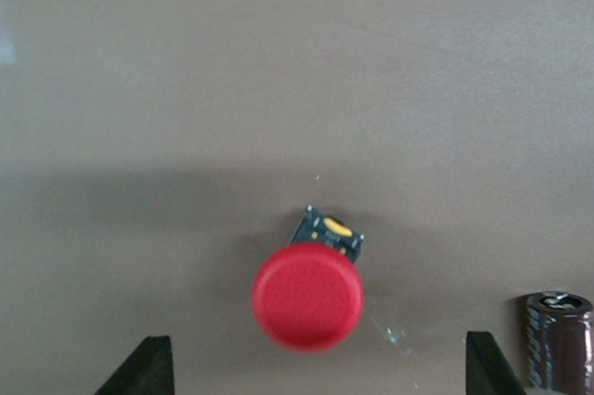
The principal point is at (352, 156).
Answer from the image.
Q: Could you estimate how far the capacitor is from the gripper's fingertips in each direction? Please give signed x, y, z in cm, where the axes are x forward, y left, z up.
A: (7.0, -10.8, -2.7)
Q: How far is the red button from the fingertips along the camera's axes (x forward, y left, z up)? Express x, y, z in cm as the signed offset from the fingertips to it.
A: (1.4, 0.6, 1.2)
